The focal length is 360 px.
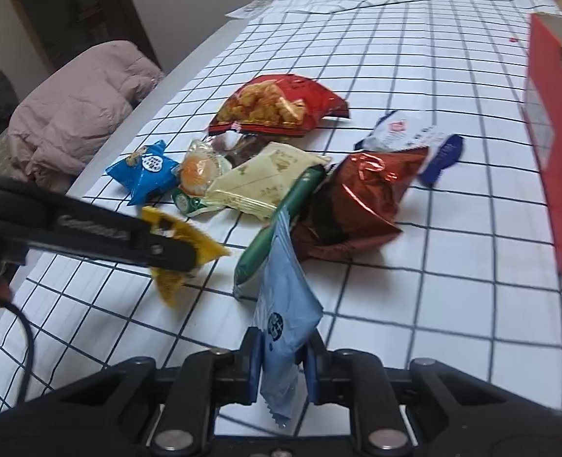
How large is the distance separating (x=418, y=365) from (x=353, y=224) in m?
0.11

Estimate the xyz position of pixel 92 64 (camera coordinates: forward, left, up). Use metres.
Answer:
(0.928, 0.573, 0.512)

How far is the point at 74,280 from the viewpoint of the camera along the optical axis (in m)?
0.29

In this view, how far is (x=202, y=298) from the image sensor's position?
241mm

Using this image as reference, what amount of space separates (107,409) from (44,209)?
7.9cm

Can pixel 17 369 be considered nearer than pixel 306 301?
No

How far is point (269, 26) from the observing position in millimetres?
640

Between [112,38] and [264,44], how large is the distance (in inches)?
104.43

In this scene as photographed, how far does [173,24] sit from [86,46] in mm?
2584

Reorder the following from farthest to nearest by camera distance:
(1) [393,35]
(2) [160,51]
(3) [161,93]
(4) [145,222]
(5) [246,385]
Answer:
(2) [160,51] → (3) [161,93] → (1) [393,35] → (4) [145,222] → (5) [246,385]

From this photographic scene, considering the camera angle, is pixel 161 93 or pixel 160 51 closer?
pixel 161 93

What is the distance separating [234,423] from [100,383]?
0.415 feet

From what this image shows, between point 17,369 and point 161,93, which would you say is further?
point 161,93

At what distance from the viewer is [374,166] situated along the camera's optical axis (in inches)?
8.55

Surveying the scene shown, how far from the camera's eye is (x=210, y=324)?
225 mm

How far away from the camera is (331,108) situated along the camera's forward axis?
0.33 meters

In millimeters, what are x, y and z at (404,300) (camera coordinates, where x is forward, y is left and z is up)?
(204, -73, -42)

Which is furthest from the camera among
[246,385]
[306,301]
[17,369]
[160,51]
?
[160,51]

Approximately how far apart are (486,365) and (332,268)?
4.47 inches

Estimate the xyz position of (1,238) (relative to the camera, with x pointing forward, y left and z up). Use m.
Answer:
(0.095, 0.093, -0.002)

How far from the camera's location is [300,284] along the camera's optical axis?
0.11 meters

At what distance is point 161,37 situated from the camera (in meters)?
1.16

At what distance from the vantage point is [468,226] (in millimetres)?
226
